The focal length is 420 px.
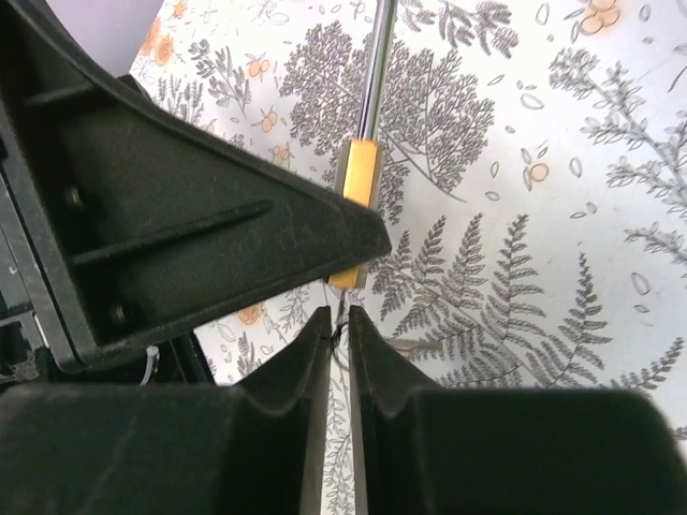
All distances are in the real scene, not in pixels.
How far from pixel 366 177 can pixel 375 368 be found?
6.0 cm

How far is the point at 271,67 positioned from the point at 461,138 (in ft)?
0.514

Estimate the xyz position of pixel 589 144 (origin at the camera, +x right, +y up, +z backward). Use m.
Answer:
(0.099, 0.048, -0.168)

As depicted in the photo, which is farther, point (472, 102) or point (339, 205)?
point (472, 102)

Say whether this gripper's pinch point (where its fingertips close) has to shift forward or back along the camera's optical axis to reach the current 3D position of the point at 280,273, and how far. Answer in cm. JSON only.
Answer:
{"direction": "back", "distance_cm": 3.4}

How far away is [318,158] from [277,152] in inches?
1.47

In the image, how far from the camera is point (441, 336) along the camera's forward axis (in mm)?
201

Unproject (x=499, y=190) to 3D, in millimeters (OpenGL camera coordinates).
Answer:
(70, 32, -189)

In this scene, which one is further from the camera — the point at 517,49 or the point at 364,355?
the point at 517,49

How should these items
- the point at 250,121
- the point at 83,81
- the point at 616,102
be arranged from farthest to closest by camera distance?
1. the point at 250,121
2. the point at 616,102
3. the point at 83,81

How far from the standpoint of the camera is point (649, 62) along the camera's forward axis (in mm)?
158

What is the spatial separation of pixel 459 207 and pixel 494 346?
66 millimetres

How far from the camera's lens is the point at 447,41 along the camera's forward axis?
8.27 inches

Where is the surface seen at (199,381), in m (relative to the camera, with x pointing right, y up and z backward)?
(-0.107, -0.088, -0.312)

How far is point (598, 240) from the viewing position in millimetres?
164

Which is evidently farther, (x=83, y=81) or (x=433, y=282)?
(x=433, y=282)

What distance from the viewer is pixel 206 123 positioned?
33.1 centimetres

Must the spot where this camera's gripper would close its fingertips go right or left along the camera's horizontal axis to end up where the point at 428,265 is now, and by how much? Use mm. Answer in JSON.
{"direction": "right", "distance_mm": 43}

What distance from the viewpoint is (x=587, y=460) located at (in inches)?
1.20

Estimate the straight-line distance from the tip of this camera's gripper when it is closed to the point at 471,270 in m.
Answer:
0.077

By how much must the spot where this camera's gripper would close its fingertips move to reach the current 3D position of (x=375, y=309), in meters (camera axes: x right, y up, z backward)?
(0.018, -0.006, -0.075)

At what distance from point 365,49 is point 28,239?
207 mm

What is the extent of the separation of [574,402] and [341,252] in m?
0.088

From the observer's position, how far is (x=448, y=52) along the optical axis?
20.9 cm

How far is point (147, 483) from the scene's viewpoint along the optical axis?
3.0 cm

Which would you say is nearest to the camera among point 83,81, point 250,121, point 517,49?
point 83,81

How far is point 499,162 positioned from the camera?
0.624ft
